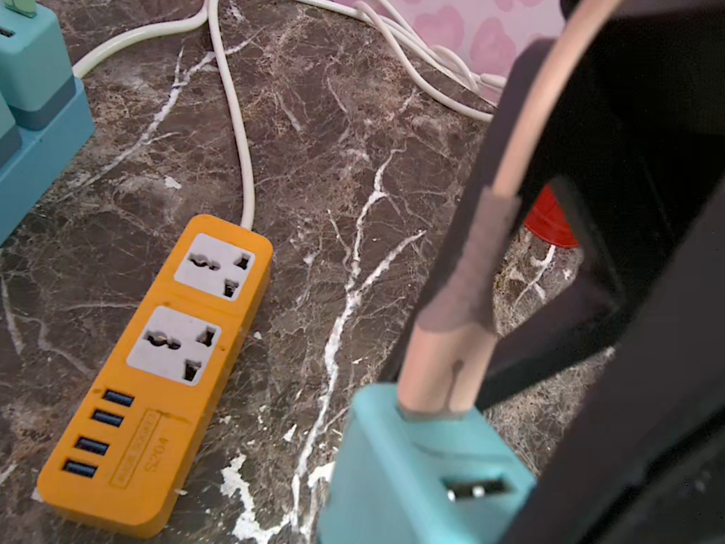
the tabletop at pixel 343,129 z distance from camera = 42.2cm
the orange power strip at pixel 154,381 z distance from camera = 23.4cm
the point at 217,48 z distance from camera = 42.7cm
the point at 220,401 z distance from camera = 26.7cm
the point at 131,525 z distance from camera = 20.1cm
